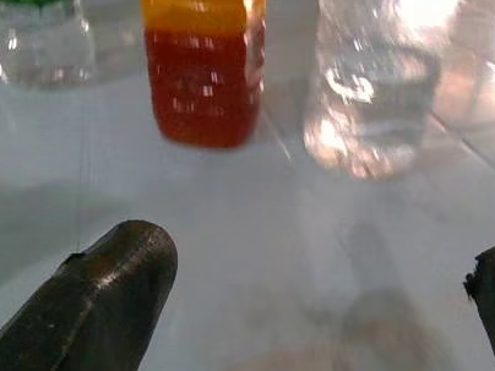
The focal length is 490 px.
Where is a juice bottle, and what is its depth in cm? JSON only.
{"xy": [205, 50], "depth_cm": 23.0}
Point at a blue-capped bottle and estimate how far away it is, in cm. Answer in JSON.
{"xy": [380, 64], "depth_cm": 21.4}
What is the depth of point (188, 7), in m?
0.220
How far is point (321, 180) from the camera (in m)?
0.234
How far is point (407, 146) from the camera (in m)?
0.238
